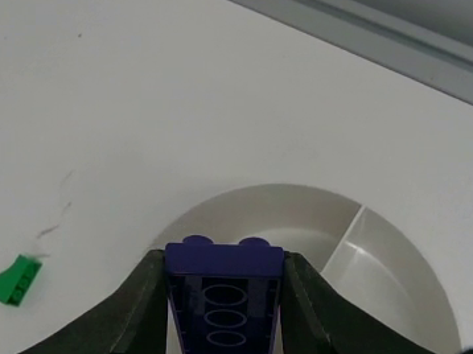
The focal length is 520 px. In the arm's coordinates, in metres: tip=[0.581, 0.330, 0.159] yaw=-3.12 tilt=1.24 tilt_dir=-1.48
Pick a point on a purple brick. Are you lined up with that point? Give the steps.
Purple brick: at (226, 309)
Spot straight below the gripper: (226, 265)
Error right in the image ≈ 0.000 m
Error up in the image ≈ -0.012 m
Image right, in the arm's axes = (cos(yaw), sin(yaw)) = (cos(-3.12), sin(-3.12)) = (-1.000, -0.022)
Image up, in the arm's axes = (-sin(yaw), cos(yaw)) = (0.022, -1.000)
Move = error right * image right + error up * image up = 0.000 * (-1.000, -0.022) + (-0.012) * (0.022, -1.000) = (0.000, 0.012) m
New position = tip + move = (0.581, 0.330) + (0.000, 0.012) = (0.581, 0.342) m
Distance to move = sqrt(0.000^2 + 0.012^2) = 0.012 m
Lined up (within 0.02 m)? 0.012 < 0.02, so yes
